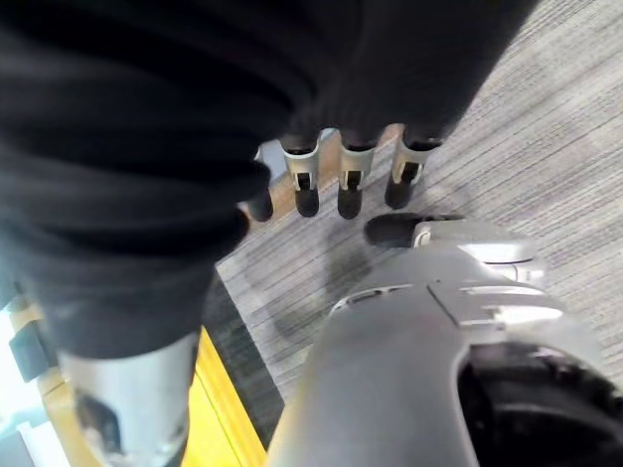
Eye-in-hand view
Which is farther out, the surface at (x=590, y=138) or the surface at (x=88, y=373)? It's the surface at (x=590, y=138).
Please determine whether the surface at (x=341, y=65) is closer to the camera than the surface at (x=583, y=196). Yes
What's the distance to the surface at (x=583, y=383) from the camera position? The camera is 83 millimetres from the surface at (x=583, y=383).
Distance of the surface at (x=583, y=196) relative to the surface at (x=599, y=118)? I get 116 millimetres.
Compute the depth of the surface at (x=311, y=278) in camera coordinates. 677 millimetres or so.
